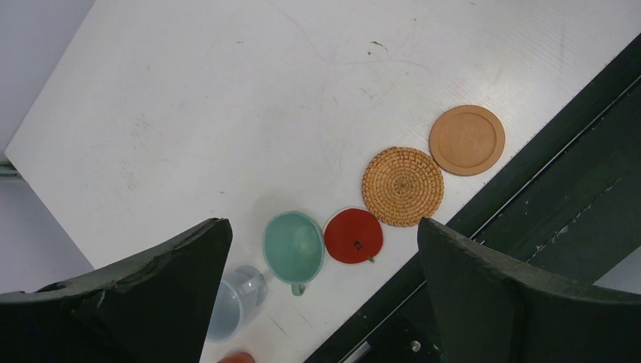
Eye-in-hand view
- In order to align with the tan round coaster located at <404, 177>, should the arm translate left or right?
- Going by the photo, right.
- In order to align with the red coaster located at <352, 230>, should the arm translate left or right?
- Going by the photo, right.
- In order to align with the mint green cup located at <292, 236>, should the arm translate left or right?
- Going by the photo, left.
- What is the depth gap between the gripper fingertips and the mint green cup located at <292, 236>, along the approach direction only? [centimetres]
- Looks like 16.8 centimetres.
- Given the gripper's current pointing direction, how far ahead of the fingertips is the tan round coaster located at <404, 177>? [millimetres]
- Something like 210 millimetres.
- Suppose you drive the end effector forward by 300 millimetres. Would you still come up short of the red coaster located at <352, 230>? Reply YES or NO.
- NO
